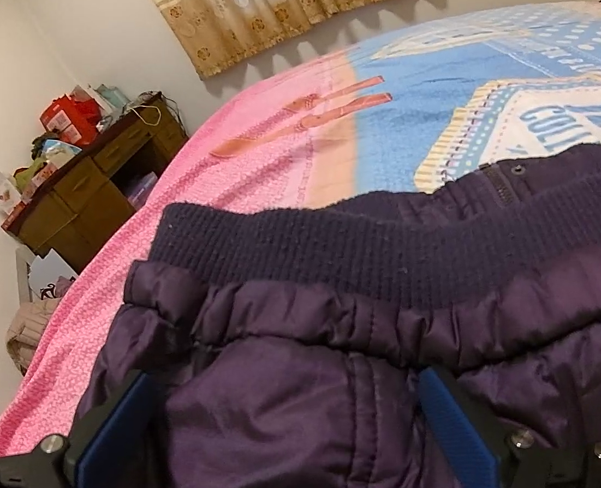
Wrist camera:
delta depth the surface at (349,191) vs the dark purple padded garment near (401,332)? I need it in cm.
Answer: 12
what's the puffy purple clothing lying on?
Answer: it's lying on the bed with the pink and blue cover.
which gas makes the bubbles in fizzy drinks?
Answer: carbon dioxide
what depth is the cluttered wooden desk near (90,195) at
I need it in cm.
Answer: 126
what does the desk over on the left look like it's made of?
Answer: brown wood
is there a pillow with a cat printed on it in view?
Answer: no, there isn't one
